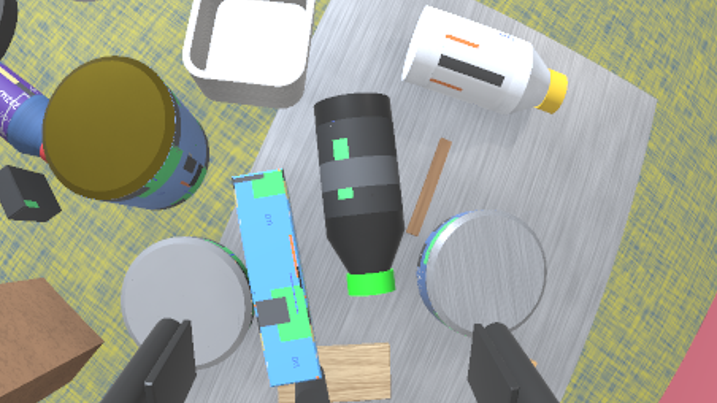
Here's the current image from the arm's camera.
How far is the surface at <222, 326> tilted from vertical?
approximately 90°
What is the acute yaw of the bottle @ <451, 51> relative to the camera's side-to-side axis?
approximately 16°
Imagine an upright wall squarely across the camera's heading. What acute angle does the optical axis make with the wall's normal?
approximately 83°
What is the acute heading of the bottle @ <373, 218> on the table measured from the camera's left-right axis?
approximately 84°
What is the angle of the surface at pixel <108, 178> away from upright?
approximately 90°
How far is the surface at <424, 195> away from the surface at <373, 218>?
approximately 64 millimeters
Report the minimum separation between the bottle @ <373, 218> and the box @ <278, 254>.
approximately 18 millimeters
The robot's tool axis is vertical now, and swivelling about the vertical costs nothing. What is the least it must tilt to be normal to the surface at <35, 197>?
approximately 90°
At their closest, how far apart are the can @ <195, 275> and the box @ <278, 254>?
approximately 12 millimeters
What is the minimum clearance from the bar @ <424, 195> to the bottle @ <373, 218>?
approximately 12 millimeters
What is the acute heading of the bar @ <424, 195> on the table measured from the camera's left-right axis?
approximately 69°
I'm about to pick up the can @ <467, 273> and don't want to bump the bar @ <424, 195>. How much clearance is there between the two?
approximately 6 millimeters
